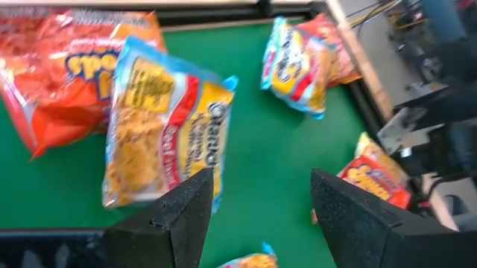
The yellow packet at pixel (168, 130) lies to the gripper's left.
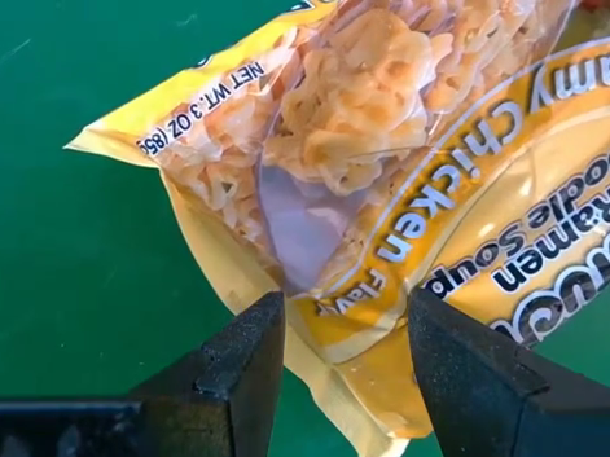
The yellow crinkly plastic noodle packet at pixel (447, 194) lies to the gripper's right.
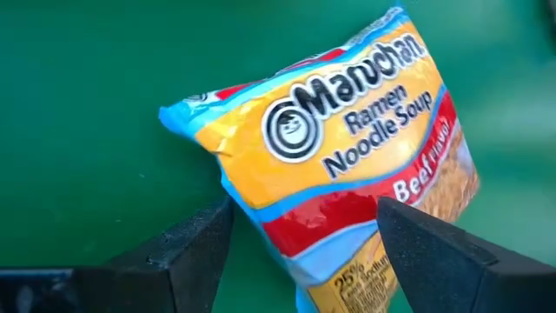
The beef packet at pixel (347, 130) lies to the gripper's right.
